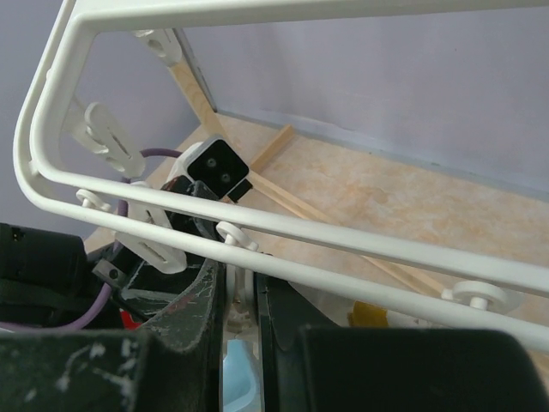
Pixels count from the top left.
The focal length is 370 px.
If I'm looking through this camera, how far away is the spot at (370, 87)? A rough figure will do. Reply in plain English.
The camera sees the spot at (370, 87) at a depth of 615 mm.

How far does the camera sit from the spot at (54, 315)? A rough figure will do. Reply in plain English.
Looking through the camera, the spot at (54, 315) is about 258 mm away.

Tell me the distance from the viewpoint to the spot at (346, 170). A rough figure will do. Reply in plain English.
The range from the camera to the spot at (346, 170) is 662 mm.

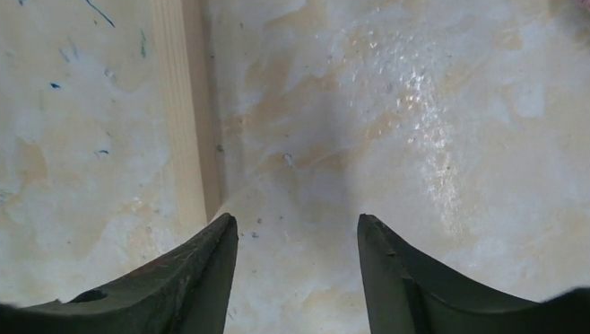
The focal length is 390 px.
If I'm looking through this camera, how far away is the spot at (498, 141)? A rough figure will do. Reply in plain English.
The camera sees the spot at (498, 141) at a depth of 163 mm.

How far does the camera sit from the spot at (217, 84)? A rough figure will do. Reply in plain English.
Looking through the camera, the spot at (217, 84) is about 167 mm away.

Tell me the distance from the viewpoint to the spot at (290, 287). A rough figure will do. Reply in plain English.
The range from the camera to the spot at (290, 287) is 187 mm.

